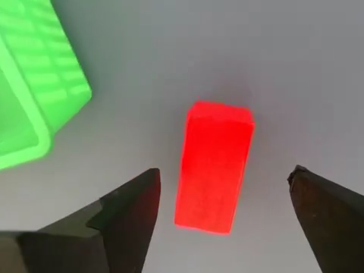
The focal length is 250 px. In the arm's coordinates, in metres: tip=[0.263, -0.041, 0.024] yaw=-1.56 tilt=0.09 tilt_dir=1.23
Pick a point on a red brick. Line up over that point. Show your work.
Red brick: at (214, 167)
Where the gripper would land: (224, 171)
Error right in the image: about -0.005 m
Error up in the image: about 0.002 m
Image right, in the arm's axes = (cos(yaw), sin(yaw)) = (cos(-1.56), sin(-1.56)) = (0.011, -1.000)
Image up, in the arm's axes = (-sin(yaw), cos(yaw)) = (1.000, 0.011)
Move = error right * image right + error up * image up = -0.005 * (0.011, -1.000) + 0.002 * (1.000, 0.011) = (0.002, 0.005) m
Goal = tip + move = (0.263, -0.041) + (0.002, 0.005) = (0.265, -0.036) m
Length of the move = sqrt(0.002^2 + 0.005^2) = 0.005 m
Lined up already (within 0.02 m)? 0.005 < 0.02, so yes
